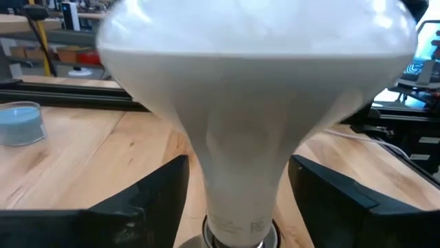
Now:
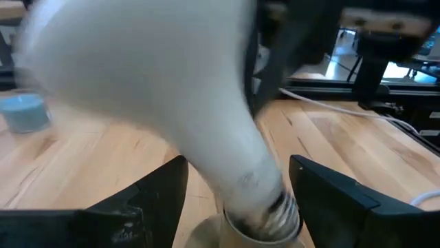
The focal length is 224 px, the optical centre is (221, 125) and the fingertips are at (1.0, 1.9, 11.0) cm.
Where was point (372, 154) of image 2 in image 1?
[364, 177]
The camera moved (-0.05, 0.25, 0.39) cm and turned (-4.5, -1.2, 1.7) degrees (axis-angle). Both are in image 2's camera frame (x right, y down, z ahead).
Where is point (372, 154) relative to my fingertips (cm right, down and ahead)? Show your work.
In image 1: (364, 177)
Lens distortion: small
Corrected for the turn = (364, 177) rotated by (4.5, 1.2, -1.7) degrees = (370, 155)
Shift in x = 370 - 372 = -2 px, too small to triangulate
Depth by eye: about 28.9 cm
Right of the camera: about 19.8 cm
Down from the camera: about 3.7 cm
From the fingertips = (right, down, depth) - fingertips = (19.8, 3.7, 28.9) - (1.0, 1.9, 11.0) = (18.8, 1.8, 17.9) cm
Between the fingers? no
